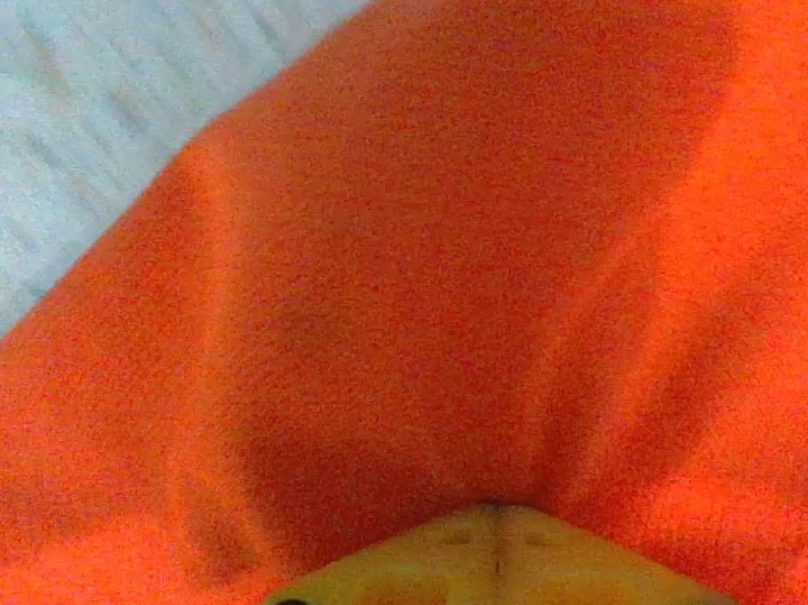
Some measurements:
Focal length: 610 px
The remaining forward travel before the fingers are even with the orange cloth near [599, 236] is 0.8 cm.
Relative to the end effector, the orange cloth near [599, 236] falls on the right.
